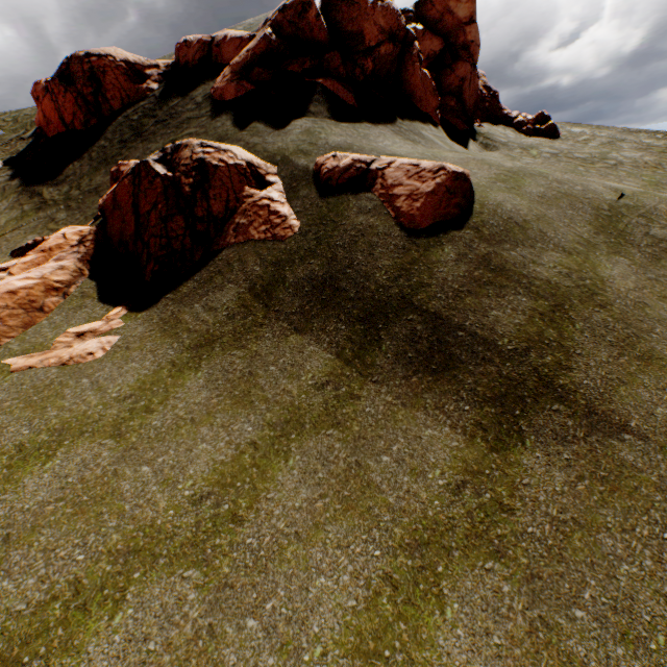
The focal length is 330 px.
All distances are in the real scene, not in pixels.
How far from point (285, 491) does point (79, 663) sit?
10.0 ft

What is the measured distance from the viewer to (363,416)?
6598 millimetres

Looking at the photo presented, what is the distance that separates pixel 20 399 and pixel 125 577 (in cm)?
492

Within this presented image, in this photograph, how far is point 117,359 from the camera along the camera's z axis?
26.6 ft

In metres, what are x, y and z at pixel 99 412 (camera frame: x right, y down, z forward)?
(-4.87, 1.64, 6.94)

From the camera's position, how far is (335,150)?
11.9 metres

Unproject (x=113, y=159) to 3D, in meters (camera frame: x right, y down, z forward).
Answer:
(-10.19, -8.02, 15.42)

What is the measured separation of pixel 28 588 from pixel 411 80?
72.1 feet

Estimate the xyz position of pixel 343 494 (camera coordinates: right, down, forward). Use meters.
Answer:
(0.17, 2.71, 5.61)

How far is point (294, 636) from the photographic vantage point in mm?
4250

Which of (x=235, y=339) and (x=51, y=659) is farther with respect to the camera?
(x=235, y=339)

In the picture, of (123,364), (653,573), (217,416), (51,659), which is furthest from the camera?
(123,364)

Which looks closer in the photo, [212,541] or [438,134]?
[212,541]

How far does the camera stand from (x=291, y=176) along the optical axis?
11242mm

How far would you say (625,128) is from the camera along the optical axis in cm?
5409

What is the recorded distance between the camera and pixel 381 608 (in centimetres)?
448

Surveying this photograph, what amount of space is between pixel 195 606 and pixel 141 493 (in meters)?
2.05

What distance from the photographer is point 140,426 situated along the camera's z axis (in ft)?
21.8

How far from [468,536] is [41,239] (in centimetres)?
1604

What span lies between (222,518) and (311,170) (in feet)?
33.9

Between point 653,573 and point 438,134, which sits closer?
point 653,573

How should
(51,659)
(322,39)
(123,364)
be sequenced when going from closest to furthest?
1. (51,659)
2. (123,364)
3. (322,39)

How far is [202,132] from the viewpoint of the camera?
14.1 metres
